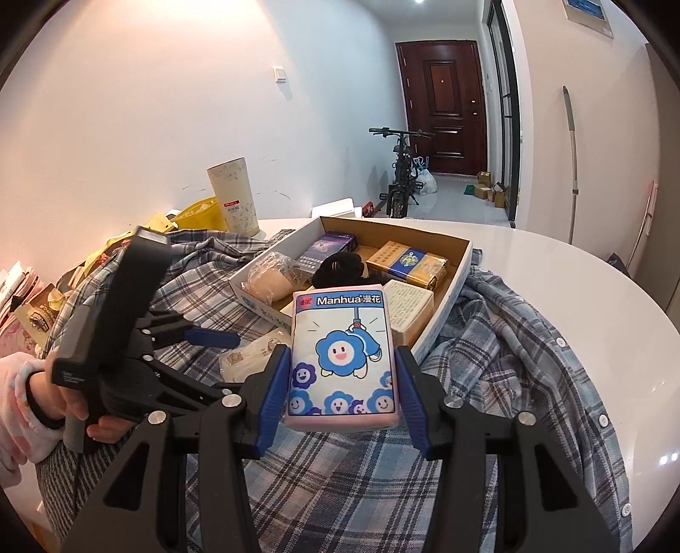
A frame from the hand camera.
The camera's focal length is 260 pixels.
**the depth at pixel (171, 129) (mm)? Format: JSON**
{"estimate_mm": 653}

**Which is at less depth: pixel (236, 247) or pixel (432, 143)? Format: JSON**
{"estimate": "pixel (236, 247)"}

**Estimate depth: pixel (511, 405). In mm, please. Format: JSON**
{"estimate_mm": 146}

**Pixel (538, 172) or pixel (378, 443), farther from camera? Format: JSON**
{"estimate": "pixel (538, 172)"}

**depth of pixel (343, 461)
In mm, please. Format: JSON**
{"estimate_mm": 144}

